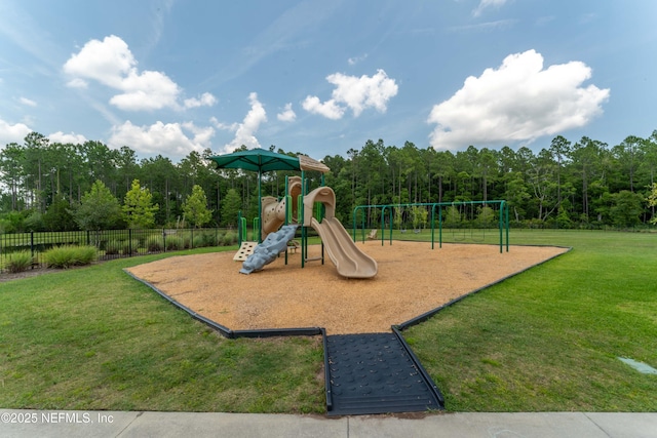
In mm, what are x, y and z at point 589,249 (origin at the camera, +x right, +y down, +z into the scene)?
(11076, 1306, 12102)

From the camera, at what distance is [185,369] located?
9.09ft

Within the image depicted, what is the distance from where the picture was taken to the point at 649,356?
2990 millimetres

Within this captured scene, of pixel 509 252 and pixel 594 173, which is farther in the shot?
pixel 594 173

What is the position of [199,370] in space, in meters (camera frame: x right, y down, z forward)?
(-1.24, 1.47, 2.75)

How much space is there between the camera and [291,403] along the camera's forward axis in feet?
7.32

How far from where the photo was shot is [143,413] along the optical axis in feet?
6.96

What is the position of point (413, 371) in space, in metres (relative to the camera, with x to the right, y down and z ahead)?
(0.80, 1.44, 2.68)

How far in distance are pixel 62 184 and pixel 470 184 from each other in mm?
68386

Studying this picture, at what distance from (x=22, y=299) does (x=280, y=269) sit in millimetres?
5237

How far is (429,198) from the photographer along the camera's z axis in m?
51.0

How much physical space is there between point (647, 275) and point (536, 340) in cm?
597

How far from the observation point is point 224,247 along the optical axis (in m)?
15.1

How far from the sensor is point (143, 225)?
34375 mm

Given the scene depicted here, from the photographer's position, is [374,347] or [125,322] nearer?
[374,347]

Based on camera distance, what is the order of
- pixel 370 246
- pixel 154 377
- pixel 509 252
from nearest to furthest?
pixel 154 377
pixel 509 252
pixel 370 246

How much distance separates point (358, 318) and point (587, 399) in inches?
99.2

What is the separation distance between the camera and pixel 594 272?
7176 mm

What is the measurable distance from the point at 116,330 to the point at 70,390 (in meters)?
1.49

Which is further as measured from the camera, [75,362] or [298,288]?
[298,288]

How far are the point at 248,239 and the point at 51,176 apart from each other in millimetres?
45519

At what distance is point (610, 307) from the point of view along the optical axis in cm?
453

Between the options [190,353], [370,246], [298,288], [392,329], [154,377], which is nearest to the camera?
[154,377]
